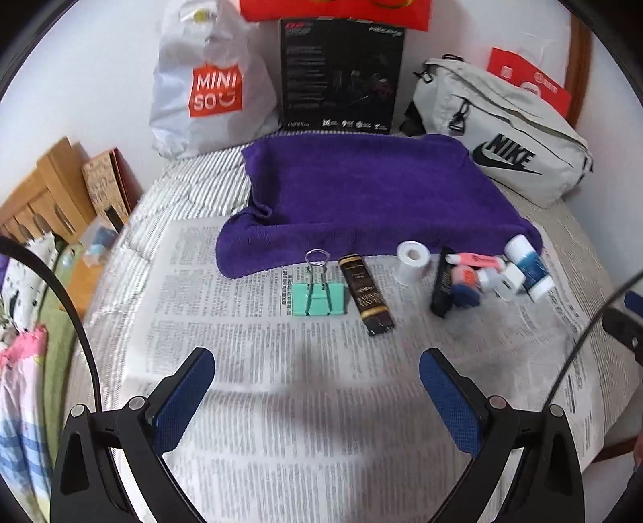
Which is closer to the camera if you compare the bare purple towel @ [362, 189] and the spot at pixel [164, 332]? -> The spot at pixel [164, 332]
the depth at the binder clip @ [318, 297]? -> About 0.197 m
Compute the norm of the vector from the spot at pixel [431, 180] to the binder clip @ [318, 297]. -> About 0.258 m
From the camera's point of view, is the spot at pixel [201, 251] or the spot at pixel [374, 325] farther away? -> The spot at pixel [201, 251]
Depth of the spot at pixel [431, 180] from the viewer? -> About 0.314 m
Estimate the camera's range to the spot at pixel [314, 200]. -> About 0.280 m
